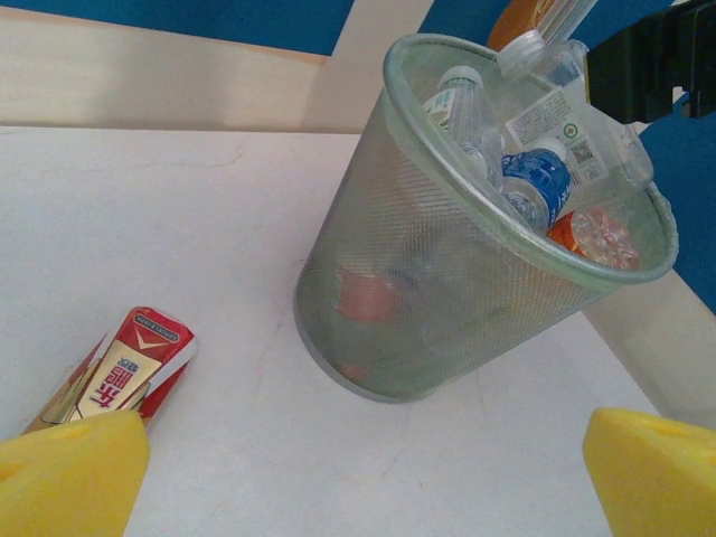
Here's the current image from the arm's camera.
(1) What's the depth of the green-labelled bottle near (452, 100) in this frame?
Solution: Around 32.7 cm.
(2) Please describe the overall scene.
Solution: A grey mesh bin filled with clear plastic bottles stands on a pale surface, appearing tilted in the view. A red and cream printed package lies to its left, and a blue and whitish background is visible behind them. Two yellow gripper tips appear at the lower corners.
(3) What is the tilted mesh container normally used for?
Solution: Holding waste
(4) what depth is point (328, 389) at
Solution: That's 44.6 cm.
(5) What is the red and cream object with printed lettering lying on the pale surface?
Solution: A drink carton
